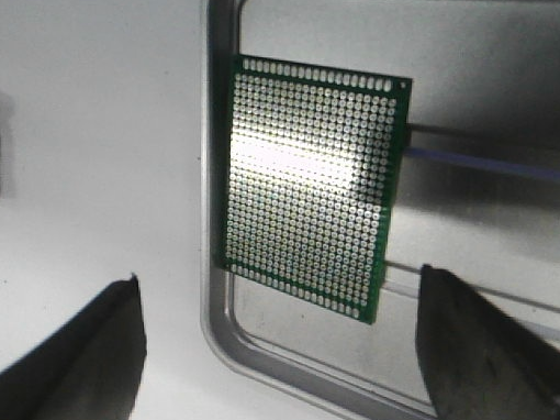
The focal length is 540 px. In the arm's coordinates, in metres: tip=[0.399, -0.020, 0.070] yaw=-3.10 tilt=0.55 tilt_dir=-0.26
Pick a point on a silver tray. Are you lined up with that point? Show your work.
Silver tray: pixel (507, 35)
Going straight down, the gripper lands at: (379, 235)
Offset right in the picture ≈ 0.032 m
Offset up in the picture ≈ 0.059 m
Picture right, in the arm's axes = (cos(yaw), sin(yaw)) = (cos(-3.10), sin(-3.10)) = (-0.999, -0.042)
Picture up, in the arm's axes = (-sin(yaw), cos(yaw)) = (0.042, -0.999)
Move = offset right × picture right + offset up × picture up = 0.032 × (-0.999, -0.042) + 0.059 × (0.042, -0.999) = (-0.029, -0.060) m
Target = tip + move = (0.399, -0.020) + (-0.029, -0.060) = (0.370, -0.080) m
Length of the move = √((-0.029)² + (-0.060)²) = 0.067 m
Lined up (within 0.02 m)? 0.067 ≥ 0.02, so no
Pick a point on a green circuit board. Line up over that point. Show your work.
Green circuit board: pixel (320, 132)
Going straight down, the gripper lands at: (379, 235)
Offset right in the picture ≈ -0.020 m
Offset up in the picture ≈ 0.032 m
Picture right, in the arm's axes = (cos(yaw), sin(yaw)) = (cos(-3.10), sin(-3.10)) = (-0.999, -0.042)
Picture up, in the arm's axes = (-sin(yaw), cos(yaw)) = (0.042, -0.999)
Move = offset right × picture right + offset up × picture up = -0.020 × (-0.999, -0.042) + 0.032 × (0.042, -0.999) = (0.021, -0.031) m
Target = tip + move = (0.399, -0.020) + (0.021, -0.031) = (0.420, -0.051) m
Length of the move = √(0.021² + (-0.031)²) = 0.037 m
Lined up before the move (within 0.02 m)? 0.037 ≥ 0.02, so no
